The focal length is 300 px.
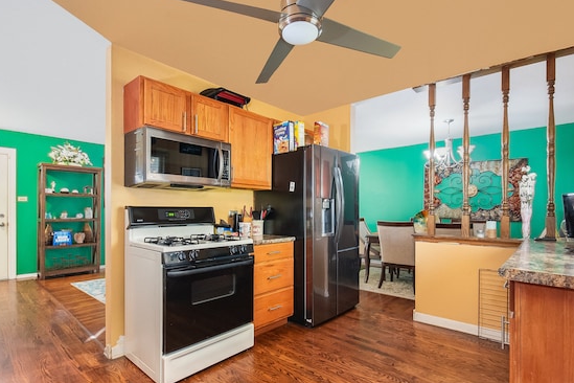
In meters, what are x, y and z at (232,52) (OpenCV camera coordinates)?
(-0.45, -1.14, 2.46)

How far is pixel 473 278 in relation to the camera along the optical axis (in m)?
2.66

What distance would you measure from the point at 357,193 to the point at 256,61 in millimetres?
1725

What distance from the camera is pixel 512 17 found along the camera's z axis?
2.00 metres

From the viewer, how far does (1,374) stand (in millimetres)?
1969

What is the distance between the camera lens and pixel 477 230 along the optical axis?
3.27m

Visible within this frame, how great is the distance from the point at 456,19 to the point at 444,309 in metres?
2.45

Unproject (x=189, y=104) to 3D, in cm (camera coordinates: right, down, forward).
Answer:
(-79, -71, 243)

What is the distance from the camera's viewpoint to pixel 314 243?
2781 millimetres

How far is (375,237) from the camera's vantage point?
4777 millimetres

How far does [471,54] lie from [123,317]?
11.5 ft

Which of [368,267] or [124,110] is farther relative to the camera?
[368,267]

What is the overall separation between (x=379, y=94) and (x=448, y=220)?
4.00 m

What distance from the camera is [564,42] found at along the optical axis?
2.30 m

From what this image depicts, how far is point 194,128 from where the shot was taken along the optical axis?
2.43 metres

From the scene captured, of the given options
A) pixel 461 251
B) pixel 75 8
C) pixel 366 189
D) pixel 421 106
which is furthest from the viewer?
pixel 366 189

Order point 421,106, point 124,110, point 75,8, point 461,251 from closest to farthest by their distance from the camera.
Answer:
point 75,8 < point 124,110 < point 461,251 < point 421,106

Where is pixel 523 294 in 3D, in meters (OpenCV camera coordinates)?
(0.90, 0.39, 1.12)

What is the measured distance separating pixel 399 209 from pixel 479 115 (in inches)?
104

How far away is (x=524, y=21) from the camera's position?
2047mm

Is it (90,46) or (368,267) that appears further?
(368,267)

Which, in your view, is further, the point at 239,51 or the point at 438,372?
the point at 239,51

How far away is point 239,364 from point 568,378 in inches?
71.0
